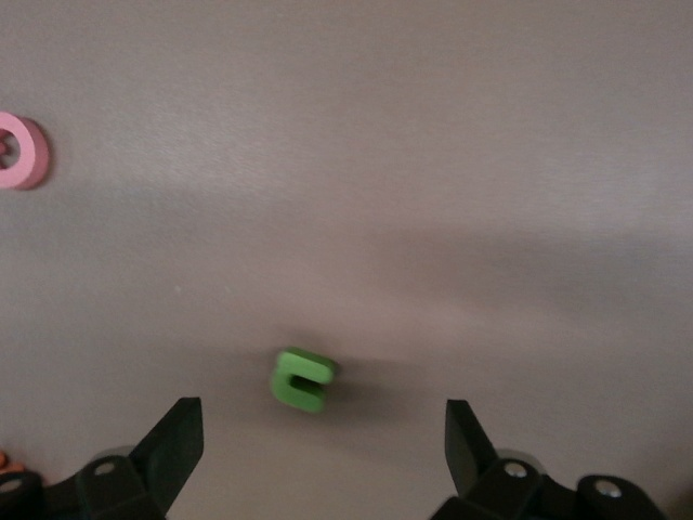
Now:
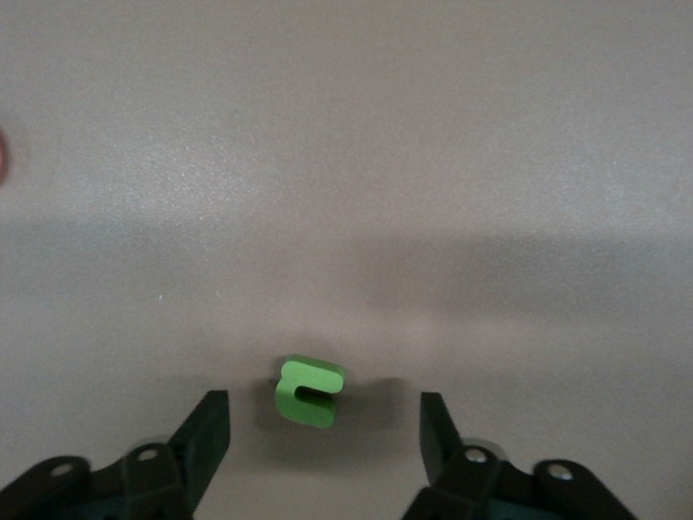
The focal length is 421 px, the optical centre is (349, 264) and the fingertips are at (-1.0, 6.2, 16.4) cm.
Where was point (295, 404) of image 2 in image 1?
[287, 388]
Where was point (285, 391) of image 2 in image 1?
[280, 376]
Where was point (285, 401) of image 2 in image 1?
[278, 384]
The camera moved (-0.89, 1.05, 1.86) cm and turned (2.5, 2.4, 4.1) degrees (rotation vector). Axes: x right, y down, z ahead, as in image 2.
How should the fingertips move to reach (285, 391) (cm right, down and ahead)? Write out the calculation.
Same point in image 1: (280, 376)
Lens distortion: small
Corrected for the turn = (280, 376) rotated by (-2.5, -2.4, -4.1) degrees = (270, 402)
Shift in x = 270 − 285 = -15 px
Pixels from centre = 270 − 349 = -79 px
Depth = (focal length × move right − pixels from centre × move ahead) ÷ shift = (421 × (-0.89) − (-79) × 1.86) ÷ (-15) = (-374.69 − (-146.94)) ÷ (-15) = -227.75 ÷ (-15) = 15.2 cm
Right of the camera = (x − centre x) × depth ÷ focal length = (285 − 349) × 15.2 ÷ 421 = -2.3 cm
Down from the camera = (y − centre y) × depth ÷ focal length = (391 − 264) × 15.2 ÷ 421 = 4.6 cm
From the fingertips = (right, down, depth) − fingertips = (-2.3, 4.6, 15.2) − (-1.0, 6.2, 16.4) = (-1.3, -1.6, -1.2) cm
Would closing now pinch that exact spot? maybe
